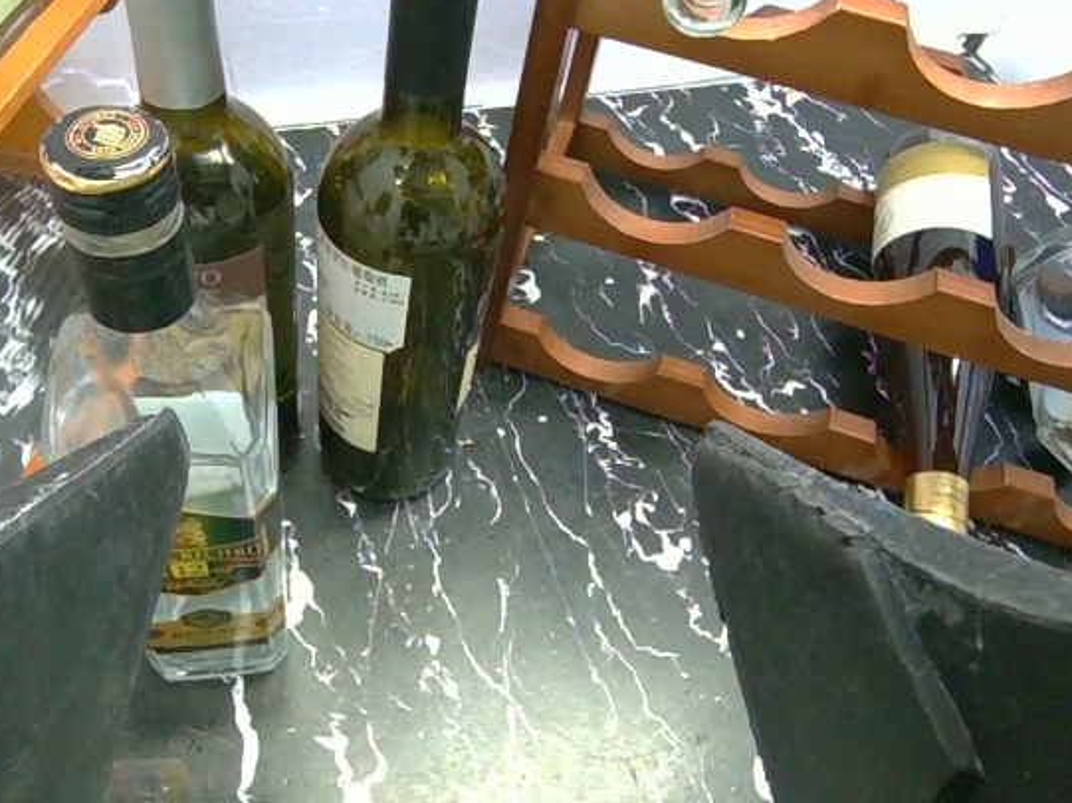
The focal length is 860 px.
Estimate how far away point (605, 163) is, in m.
0.633
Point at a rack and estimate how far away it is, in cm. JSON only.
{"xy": [1047, 117], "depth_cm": 30.9}
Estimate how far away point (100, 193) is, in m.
0.188
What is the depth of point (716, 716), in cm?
39.8
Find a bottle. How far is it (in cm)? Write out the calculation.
Pixel: (411, 169)
Endpoints: (317, 195), (499, 203)
Apparent size = √((499 - 317)² + (203 - 195)²) = 182 px
Actual size ≈ 6.9 cm
Distance from the camera = focal length · actual size / apparent size = 860 · 6.9 / 182 = 32.6 cm
